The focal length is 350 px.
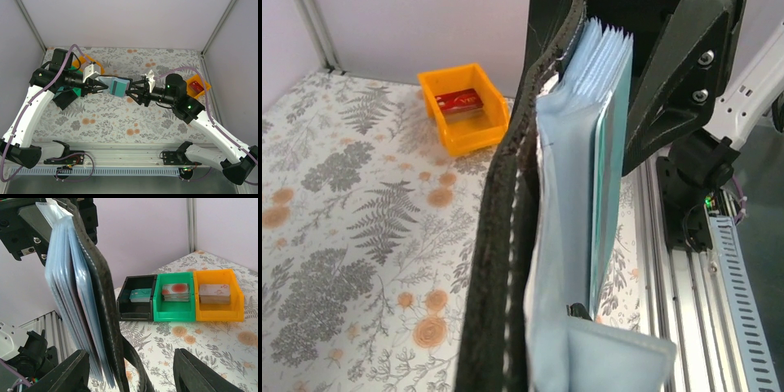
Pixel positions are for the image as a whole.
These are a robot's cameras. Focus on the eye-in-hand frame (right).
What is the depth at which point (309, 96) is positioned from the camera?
0.740 metres

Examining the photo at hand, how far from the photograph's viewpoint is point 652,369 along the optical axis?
0.057 meters

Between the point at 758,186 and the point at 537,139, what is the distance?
696 millimetres

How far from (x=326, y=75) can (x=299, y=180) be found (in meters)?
0.314

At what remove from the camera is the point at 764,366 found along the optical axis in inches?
16.31

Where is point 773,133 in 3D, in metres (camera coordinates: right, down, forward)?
(0.537, -0.134, 0.714)

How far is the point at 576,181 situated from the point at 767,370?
499mm

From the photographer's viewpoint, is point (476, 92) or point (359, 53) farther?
point (359, 53)

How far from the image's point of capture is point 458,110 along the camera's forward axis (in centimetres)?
69.2

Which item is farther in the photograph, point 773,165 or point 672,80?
point 773,165

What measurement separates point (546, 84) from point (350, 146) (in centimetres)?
65.5

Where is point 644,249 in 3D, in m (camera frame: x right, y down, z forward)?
(0.186, 0.081, 0.525)

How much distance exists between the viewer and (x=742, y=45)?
2.198 ft

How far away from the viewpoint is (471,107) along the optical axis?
2.296ft

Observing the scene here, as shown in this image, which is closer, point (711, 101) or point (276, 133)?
point (711, 101)

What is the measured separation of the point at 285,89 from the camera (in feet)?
2.464

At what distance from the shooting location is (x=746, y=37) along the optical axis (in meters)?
0.659

